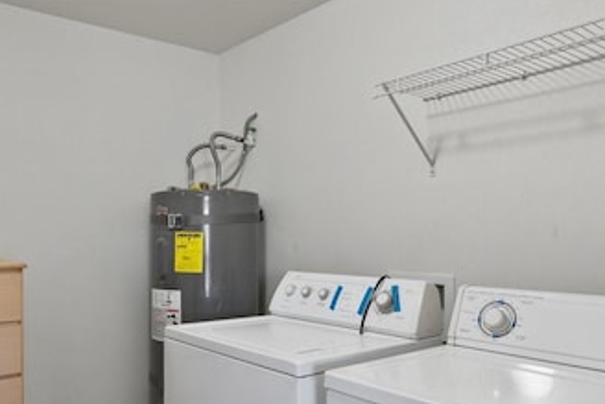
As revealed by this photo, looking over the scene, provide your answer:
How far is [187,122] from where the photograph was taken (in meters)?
2.92

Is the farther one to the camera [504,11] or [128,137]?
[128,137]

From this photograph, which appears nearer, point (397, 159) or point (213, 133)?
point (397, 159)

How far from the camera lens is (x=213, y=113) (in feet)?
10.0

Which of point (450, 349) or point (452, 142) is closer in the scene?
point (450, 349)

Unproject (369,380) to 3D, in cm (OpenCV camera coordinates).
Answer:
(14, 40, 115)

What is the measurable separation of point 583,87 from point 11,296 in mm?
2058

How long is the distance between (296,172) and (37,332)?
1.46 metres

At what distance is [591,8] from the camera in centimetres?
175

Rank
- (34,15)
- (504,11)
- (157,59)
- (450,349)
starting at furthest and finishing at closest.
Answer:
1. (157,59)
2. (34,15)
3. (504,11)
4. (450,349)

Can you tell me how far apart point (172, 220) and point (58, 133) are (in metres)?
0.71

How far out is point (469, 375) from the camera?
126 centimetres

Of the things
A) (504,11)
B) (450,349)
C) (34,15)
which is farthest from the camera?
(34,15)

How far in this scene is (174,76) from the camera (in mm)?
2878

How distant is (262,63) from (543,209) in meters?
1.58

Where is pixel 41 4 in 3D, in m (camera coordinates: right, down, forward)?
(-1.21, -0.91, 2.31)

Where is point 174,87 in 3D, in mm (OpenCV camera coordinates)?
(-729, -632, 2872)

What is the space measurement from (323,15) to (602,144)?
1.31 meters

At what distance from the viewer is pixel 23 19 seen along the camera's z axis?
7.63ft

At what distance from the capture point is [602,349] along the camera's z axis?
1.34 m

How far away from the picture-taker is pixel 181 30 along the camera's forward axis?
271cm

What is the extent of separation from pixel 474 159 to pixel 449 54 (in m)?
0.40

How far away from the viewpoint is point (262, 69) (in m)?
2.80
